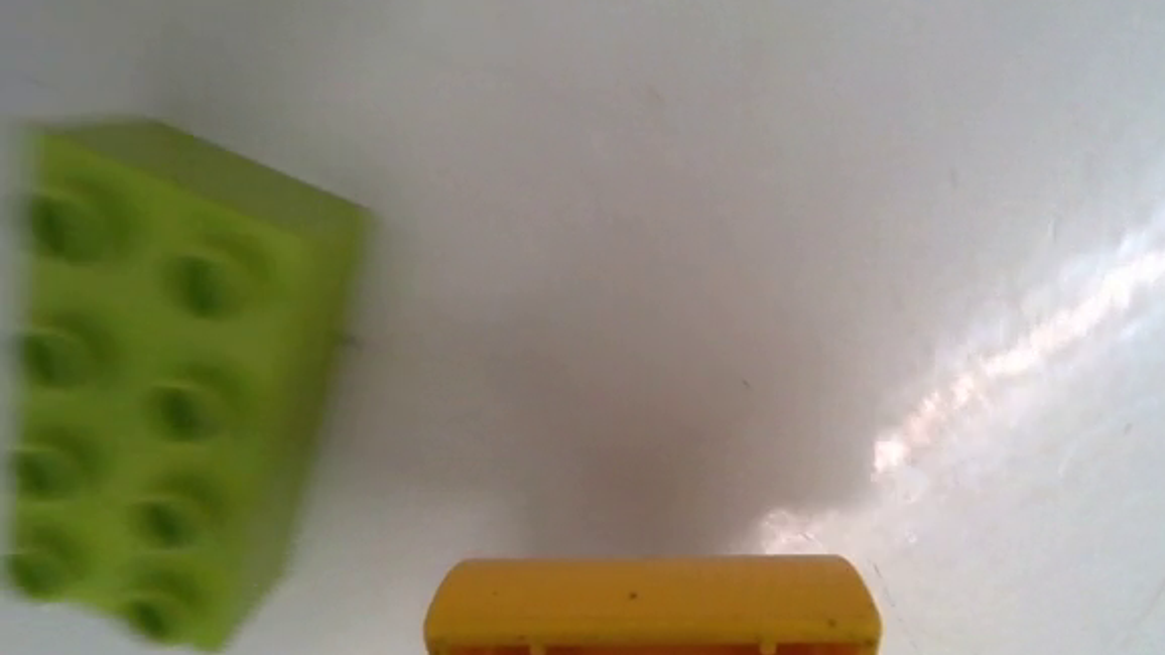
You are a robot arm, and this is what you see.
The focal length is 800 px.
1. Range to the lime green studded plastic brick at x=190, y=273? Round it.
9 cm
